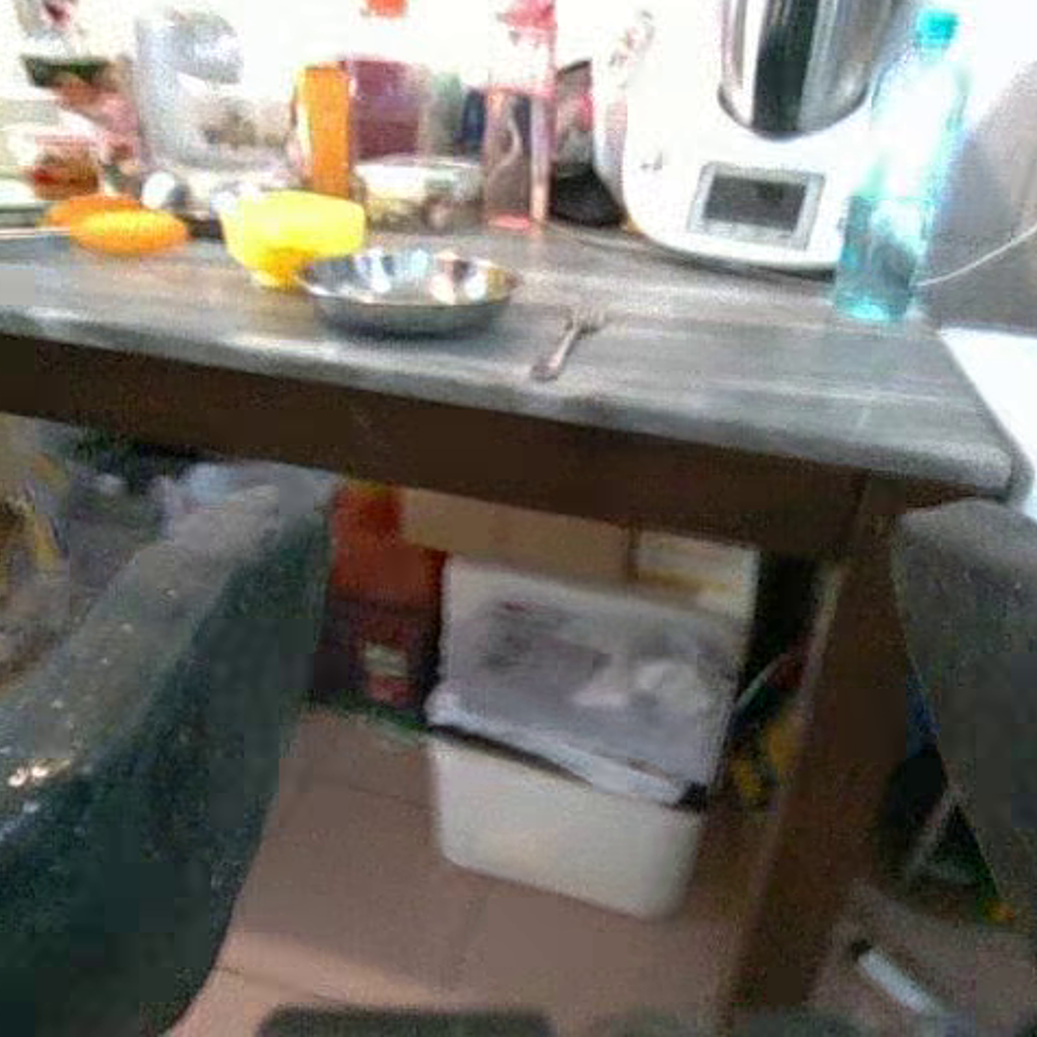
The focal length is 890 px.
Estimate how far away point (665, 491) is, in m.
0.53
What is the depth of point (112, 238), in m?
0.71
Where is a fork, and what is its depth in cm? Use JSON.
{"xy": [584, 319], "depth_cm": 62.1}
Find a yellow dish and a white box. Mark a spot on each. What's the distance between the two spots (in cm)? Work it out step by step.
Yellow dish: pixel (279, 232), depth ≈ 61.9 cm
White box: pixel (517, 820), depth ≈ 99.4 cm
Offset in the image plane ≈ 56.8 cm
Depth offset = 99.4 - 61.9 = 37.5 cm
Distance = √(offset in the image plane² + depth offset²) = √(56.8² + 37.5²) = 68.1 cm
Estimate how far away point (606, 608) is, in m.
1.08
